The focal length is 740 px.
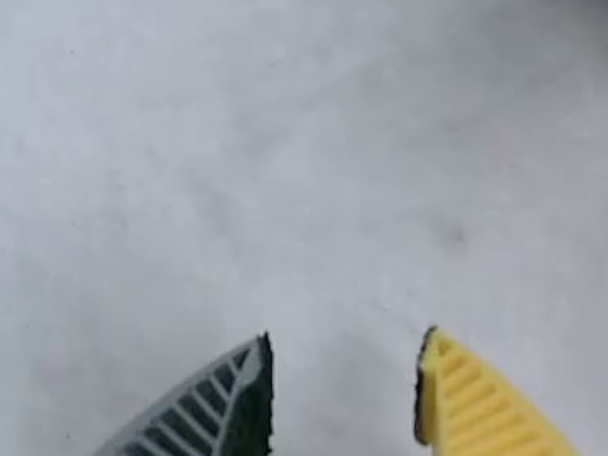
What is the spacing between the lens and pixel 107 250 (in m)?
0.23

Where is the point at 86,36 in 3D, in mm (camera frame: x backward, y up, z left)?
(-248, 63, 71)

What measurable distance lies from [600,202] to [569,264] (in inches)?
0.64

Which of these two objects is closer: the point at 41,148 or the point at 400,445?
the point at 400,445

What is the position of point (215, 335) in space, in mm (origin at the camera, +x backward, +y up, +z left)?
(-206, -30, 25)

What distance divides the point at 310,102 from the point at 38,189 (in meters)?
0.10

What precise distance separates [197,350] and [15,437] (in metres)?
0.06

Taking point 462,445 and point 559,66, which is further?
point 559,66

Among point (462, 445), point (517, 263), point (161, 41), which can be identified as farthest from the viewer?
point (161, 41)

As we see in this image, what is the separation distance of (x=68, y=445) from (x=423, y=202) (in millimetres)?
124

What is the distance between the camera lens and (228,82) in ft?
0.73

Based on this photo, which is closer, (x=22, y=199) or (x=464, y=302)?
(x=464, y=302)

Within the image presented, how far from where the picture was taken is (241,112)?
0.22m

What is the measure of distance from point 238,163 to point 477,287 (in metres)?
0.08

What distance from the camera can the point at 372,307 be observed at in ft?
0.62

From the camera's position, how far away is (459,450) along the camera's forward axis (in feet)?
0.35

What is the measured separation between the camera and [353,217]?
0.640 feet

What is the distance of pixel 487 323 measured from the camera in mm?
175

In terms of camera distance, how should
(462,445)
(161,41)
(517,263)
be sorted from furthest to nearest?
(161,41)
(517,263)
(462,445)

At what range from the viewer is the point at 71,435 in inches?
8.53

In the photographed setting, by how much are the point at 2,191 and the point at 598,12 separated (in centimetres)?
18.8

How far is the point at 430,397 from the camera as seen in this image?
0.12m

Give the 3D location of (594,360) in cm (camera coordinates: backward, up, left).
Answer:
(-16.4, -3.0, -6.5)
